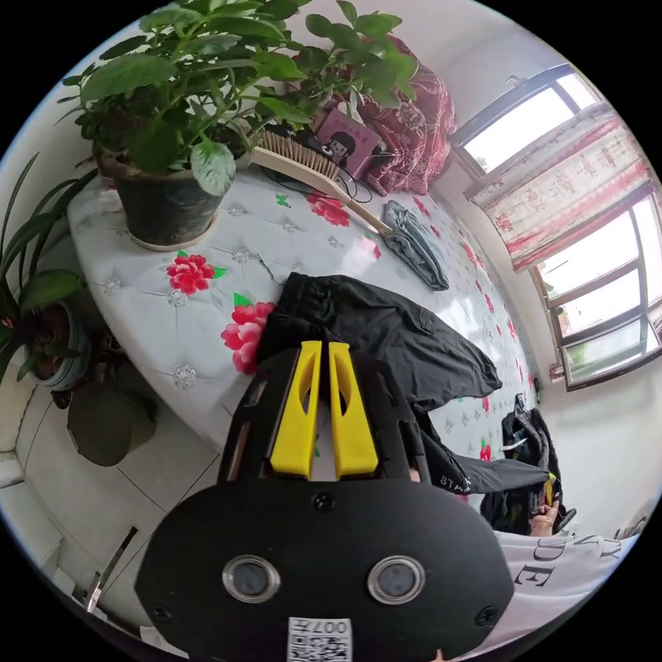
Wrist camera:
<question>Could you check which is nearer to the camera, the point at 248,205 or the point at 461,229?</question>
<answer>The point at 248,205.</answer>
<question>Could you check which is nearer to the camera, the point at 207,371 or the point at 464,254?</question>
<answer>The point at 207,371.</answer>
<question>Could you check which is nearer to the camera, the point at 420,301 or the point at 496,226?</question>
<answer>The point at 420,301.</answer>
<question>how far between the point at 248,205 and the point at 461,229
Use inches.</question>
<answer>62.9 inches.</answer>
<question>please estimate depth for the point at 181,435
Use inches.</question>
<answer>28.5 inches.</answer>
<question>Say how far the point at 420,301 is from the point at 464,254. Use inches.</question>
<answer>34.0 inches.</answer>
